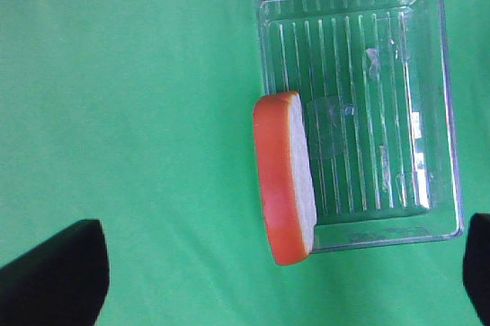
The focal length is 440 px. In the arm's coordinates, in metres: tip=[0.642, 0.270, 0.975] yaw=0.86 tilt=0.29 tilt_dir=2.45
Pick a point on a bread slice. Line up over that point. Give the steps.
Bread slice: pixel (286, 190)
Spot straight below the gripper: (282, 175)
Offset right in the image: about 0.002 m
Offset up in the image: about -0.008 m
Image right, in the arm's axes = (cos(yaw), sin(yaw)) = (cos(0.86), sin(0.86)) = (0.652, 0.758)
Image up, in the arm's axes = (-sin(yaw), cos(yaw)) = (-0.758, 0.652)
Move = offset right * image right + offset up * image up = 0.002 * (0.652, 0.758) + (-0.008) * (-0.758, 0.652) = (0.007, -0.004) m
Target = tip + move = (0.642, 0.270) + (0.007, -0.004) = (0.649, 0.266) m
Distance to move = sqrt(0.007^2 + (-0.004)^2) = 0.008 m
Lined up before the move (within 0.02 m)? 0.008 < 0.02, so yes
